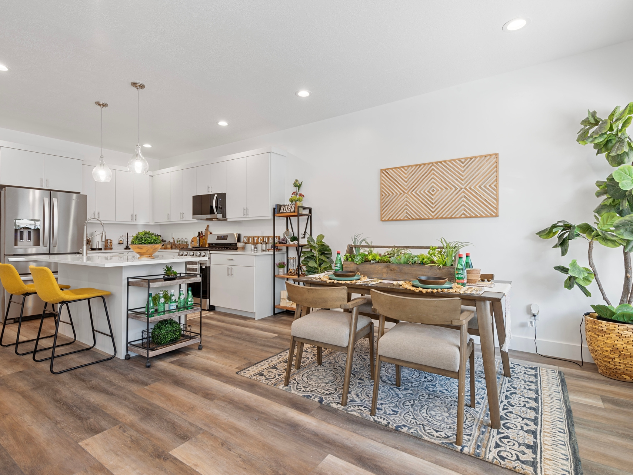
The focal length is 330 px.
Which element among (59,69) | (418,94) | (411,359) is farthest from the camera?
(418,94)

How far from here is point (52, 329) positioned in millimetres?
3931

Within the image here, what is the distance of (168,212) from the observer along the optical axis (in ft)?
20.2

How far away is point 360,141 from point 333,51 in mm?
1509

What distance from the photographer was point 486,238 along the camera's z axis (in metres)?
3.47

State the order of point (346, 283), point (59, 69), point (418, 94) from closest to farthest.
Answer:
point (346, 283), point (59, 69), point (418, 94)

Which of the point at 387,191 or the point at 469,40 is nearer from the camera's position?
the point at 469,40

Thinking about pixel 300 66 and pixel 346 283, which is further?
pixel 300 66

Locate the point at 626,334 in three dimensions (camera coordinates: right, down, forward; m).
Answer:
(2.30, 0.72, 2.50)

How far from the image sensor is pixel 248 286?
4527 mm

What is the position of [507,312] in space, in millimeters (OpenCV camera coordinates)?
(1261, 498, 2211)

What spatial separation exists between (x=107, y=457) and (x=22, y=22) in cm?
309

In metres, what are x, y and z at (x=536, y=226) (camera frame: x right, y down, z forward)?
(2.11, -0.10, 3.21)

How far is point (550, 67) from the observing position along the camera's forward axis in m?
3.17

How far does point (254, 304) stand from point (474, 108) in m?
3.52

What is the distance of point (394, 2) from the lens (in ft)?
7.65

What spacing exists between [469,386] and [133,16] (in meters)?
3.70

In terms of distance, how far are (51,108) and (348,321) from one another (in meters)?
4.51

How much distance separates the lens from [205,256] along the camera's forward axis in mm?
4939

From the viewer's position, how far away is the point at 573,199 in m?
3.05

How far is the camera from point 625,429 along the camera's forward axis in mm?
1927

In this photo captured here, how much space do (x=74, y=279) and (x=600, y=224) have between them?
500cm

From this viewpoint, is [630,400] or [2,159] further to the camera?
[2,159]
